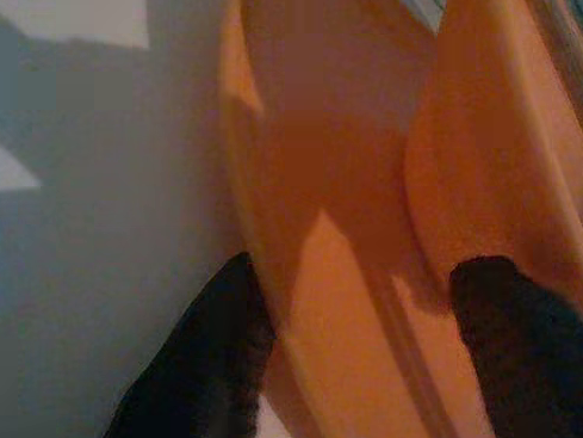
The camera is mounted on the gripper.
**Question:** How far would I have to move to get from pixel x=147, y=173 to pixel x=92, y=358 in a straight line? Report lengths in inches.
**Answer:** about 1.5 in

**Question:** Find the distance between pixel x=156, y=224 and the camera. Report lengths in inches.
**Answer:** about 3.9 in

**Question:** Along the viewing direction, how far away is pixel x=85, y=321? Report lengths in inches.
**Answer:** about 3.2 in

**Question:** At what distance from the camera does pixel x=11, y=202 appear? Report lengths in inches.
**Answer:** about 3.3 in

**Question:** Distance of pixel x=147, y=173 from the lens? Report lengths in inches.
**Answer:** about 4.0 in

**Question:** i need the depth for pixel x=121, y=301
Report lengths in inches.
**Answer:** about 3.4 in

